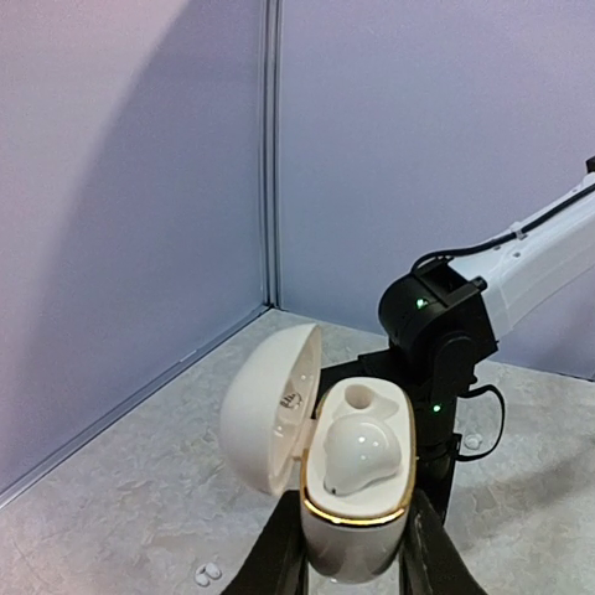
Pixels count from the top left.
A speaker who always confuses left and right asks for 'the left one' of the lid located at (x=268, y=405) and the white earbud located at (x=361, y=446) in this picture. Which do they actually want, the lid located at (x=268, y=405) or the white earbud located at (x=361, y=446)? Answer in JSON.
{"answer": "the white earbud"}
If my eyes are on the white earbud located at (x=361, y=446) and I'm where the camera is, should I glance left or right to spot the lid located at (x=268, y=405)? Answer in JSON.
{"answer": "left"}
